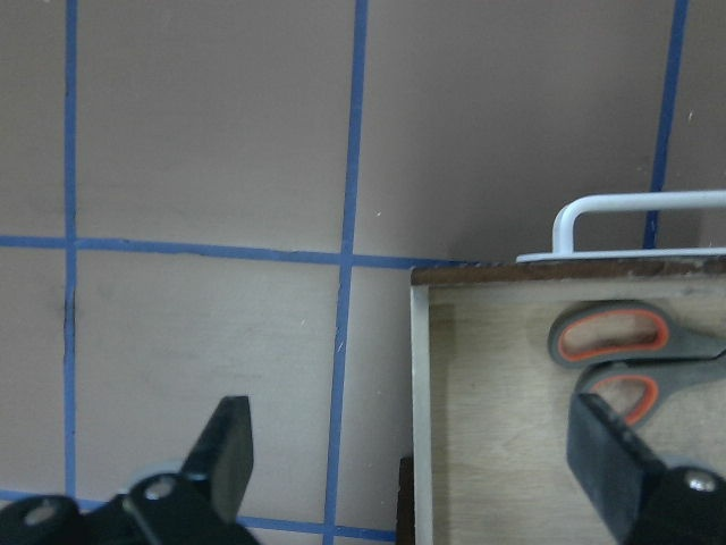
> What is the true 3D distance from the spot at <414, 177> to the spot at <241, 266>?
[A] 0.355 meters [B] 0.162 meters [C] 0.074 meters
B
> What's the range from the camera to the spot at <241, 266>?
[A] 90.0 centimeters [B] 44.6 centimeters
B
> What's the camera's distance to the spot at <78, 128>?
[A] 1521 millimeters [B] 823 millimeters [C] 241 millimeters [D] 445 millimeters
D
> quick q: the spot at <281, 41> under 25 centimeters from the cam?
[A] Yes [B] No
B
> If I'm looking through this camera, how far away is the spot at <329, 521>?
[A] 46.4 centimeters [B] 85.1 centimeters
A
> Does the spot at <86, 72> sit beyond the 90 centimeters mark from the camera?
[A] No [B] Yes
A
